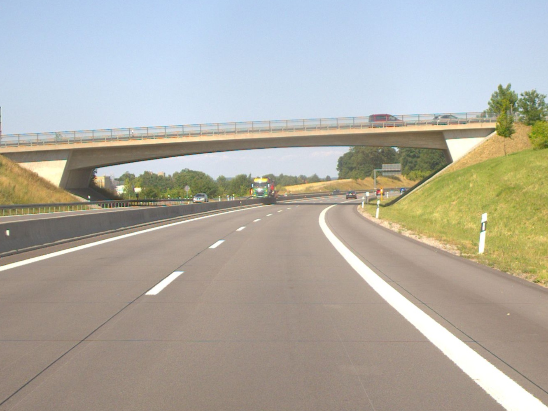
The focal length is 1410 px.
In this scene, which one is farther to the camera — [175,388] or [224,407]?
[175,388]

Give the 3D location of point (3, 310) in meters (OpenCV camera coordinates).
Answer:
(-3.39, 1.30, 17.74)

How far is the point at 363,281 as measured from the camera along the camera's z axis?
23497mm

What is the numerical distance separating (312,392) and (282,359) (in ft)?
6.84

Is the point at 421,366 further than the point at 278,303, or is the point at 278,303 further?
the point at 278,303

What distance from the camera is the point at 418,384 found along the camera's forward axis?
11174mm

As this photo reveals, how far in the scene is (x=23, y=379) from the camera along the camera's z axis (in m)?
11.3

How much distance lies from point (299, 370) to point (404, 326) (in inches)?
169

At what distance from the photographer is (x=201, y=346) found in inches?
542

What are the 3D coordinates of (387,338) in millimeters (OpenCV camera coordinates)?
(1163, 1362, 14502)

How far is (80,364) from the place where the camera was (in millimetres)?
12223

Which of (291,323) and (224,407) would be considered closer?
(224,407)

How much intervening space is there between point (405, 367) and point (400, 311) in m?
5.54

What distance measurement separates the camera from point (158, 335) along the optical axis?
1470cm

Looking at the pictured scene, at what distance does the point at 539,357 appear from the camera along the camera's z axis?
1296 centimetres

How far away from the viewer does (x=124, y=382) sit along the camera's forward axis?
11134mm

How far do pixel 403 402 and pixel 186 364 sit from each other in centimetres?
280

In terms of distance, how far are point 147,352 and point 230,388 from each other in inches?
101

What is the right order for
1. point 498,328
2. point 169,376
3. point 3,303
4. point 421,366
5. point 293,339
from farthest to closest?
point 3,303 > point 498,328 > point 293,339 > point 421,366 > point 169,376

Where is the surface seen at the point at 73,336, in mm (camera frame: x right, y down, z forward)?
(-2068, 1338, 14561)

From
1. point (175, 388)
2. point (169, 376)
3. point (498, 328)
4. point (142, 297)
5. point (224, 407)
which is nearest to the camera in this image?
point (224, 407)

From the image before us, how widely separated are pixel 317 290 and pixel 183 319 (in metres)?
4.90

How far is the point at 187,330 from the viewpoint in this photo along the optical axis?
15.2 meters
